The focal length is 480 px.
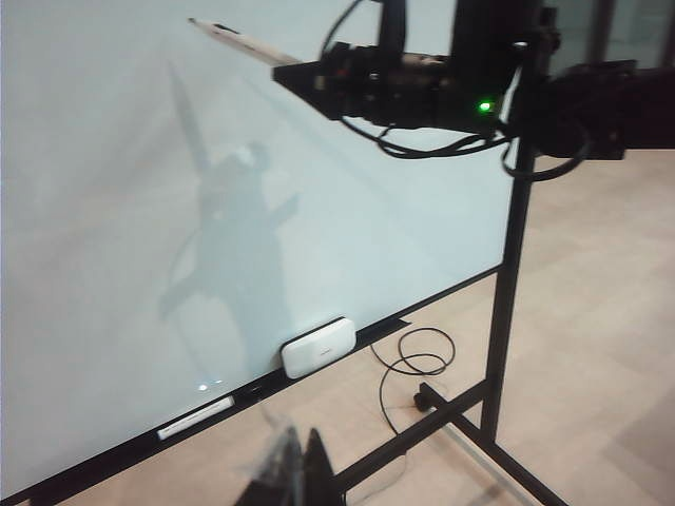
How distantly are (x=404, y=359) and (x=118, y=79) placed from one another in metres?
1.450

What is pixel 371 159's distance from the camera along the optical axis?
27.87 inches

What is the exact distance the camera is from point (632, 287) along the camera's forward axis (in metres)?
2.025

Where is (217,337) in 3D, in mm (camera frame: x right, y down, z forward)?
(-183, 119, 679)

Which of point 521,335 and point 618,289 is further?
point 618,289

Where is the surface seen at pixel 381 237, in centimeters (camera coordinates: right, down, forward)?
(5.7, -2.7, 78.2)

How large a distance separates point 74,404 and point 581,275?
2.060 m

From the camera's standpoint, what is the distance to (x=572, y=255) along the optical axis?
7.461 feet

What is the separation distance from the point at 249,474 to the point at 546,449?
0.861 meters

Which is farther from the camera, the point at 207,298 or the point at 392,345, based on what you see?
the point at 392,345

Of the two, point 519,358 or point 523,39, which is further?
point 519,358

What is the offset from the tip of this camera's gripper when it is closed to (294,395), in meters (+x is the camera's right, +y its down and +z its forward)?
(-0.169, 0.448, 1.546)

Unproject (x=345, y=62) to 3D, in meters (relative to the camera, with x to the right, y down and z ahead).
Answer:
(-0.001, -0.152, 0.382)

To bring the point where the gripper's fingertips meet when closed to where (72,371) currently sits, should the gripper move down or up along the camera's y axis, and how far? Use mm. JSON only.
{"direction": "down", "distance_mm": 104}

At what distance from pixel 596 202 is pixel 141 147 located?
9.074ft

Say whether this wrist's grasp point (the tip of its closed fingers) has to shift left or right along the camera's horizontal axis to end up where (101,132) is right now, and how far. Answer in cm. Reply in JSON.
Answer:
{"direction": "left", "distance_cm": 24.5}

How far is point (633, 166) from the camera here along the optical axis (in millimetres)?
3174

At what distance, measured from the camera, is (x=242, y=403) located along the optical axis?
0.723 metres

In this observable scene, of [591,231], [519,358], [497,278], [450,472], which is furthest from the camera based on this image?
[591,231]

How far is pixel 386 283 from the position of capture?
83.2 cm

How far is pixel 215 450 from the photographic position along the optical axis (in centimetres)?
147.3

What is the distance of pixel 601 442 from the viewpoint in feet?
4.560

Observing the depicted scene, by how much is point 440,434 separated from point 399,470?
0.177 m

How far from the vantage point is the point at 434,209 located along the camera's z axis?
2.705 ft

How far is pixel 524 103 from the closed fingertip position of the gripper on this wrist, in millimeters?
335

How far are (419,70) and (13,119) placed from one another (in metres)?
0.380

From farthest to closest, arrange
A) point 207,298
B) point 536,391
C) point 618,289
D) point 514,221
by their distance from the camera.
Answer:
point 618,289, point 536,391, point 514,221, point 207,298
